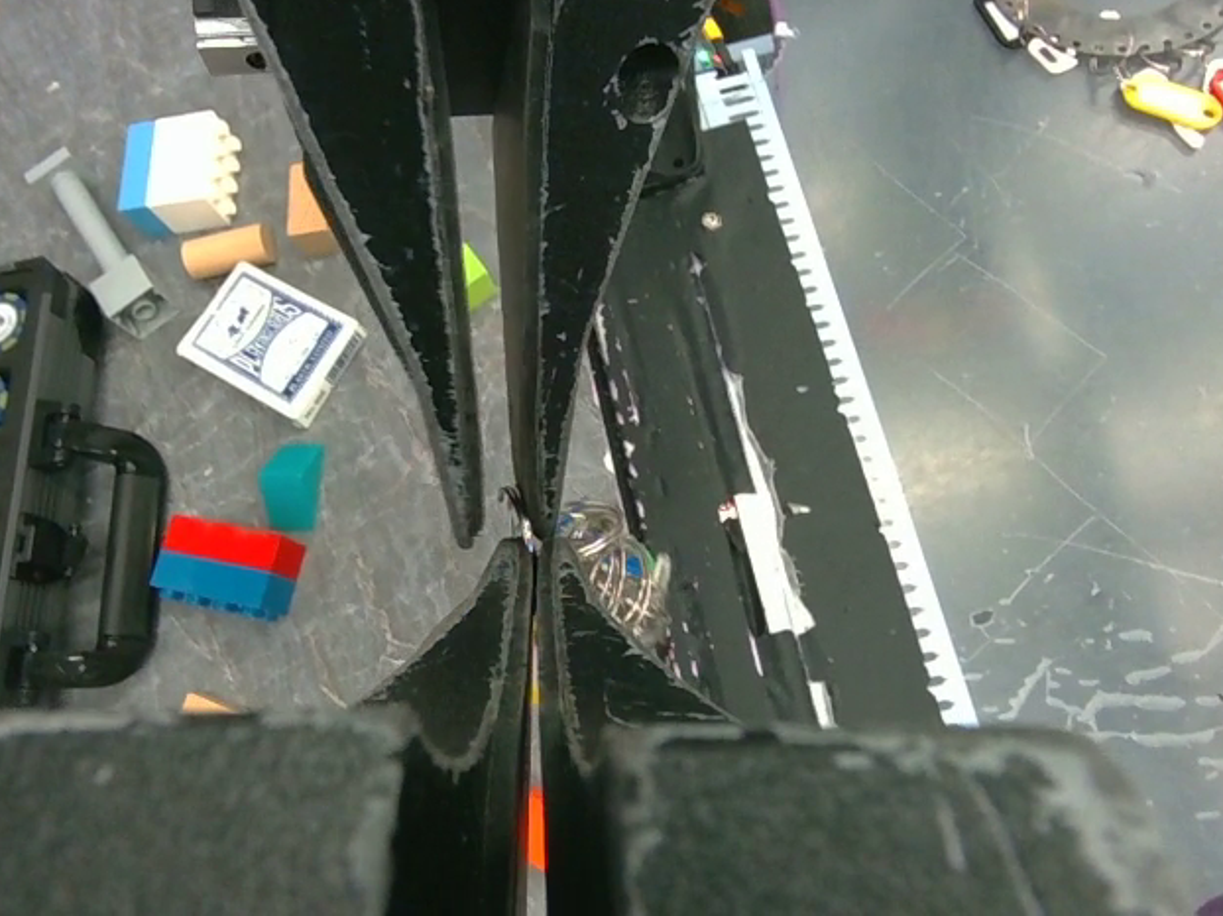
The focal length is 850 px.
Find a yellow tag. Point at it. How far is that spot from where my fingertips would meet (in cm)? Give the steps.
Where the fingertips would meet: at (535, 553), depth ≈ 14.9 cm
Yellow tag: at (1155, 95), depth ≈ 44.7 cm
Forward = object depth - fingertip depth = 44.7 - 14.9 = 29.8 cm
Right of the fingertips ≈ 32.6 cm
Down from the fingertips ≈ -20.6 cm
Total distance = sqrt(forward^2 + right^2 + down^2) = sqrt(29.8^2 + 32.6^2 + (-20.6)^2) = 48.7 cm
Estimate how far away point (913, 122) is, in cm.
47.3
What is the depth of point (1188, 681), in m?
0.37
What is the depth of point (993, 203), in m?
0.45
